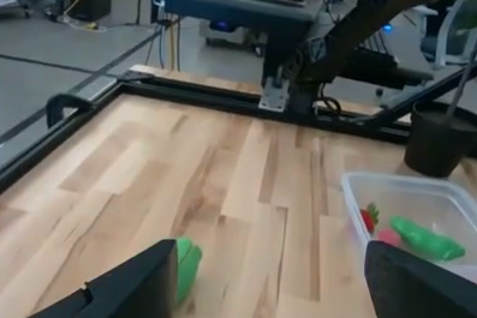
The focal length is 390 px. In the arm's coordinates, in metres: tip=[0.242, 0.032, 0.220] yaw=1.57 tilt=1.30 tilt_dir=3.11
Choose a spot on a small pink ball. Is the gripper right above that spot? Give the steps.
Small pink ball: at (391, 233)
Going straight down, the gripper lands: below the picture
Gap right in the picture: about 0.213 m
Gap up in the picture: about 0.297 m
Picture right, in the arm's axes = (cos(yaw), sin(yaw)) = (cos(1.57), sin(1.57)) = (0.001, 1.000)
Picture up, in the arm's axes = (-sin(yaw), cos(yaw)) = (-1.000, 0.001)
Move = gap right * picture right + gap up * picture up = 0.213 * (0.001, 1.000) + 0.297 * (-1.000, 0.001) = (-0.297, 0.213) m
Goal = tip + move = (0.242, 0.032) + (-0.297, 0.213) = (-0.055, 0.245) m
Length of the move = sqrt((-0.297)^2 + 0.213^2) = 0.365 m
Lined up (within 0.02 m)? 0.365 >= 0.02, so no
